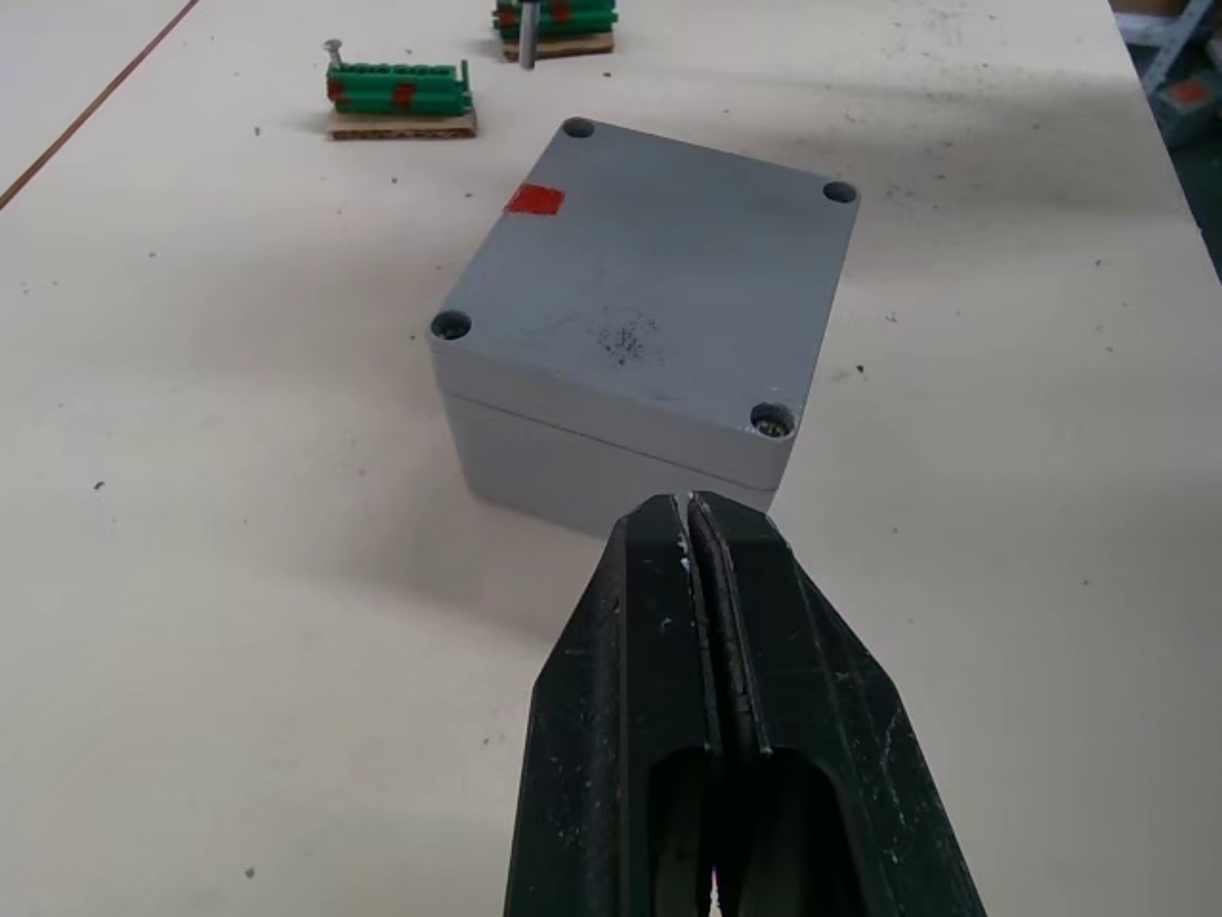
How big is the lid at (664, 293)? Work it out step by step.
True size ≈ 6.9 cm
Edges: (488, 239), (819, 342)
Size in the image = √((819 − 488)² + (342 − 239)²) = 347 px
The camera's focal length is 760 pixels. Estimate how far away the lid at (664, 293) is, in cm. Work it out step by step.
Depth = focal length × true size ÷ size in the image = 760 × 6.9 ÷ 347 = 15.1 cm
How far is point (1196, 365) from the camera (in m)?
0.218
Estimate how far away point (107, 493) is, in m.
0.183
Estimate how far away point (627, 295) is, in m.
0.145
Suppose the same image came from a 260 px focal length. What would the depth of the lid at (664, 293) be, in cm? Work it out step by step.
Depth = focal length × true size ÷ size in the image = 260 × 6.9 ÷ 347 = 5.2 cm
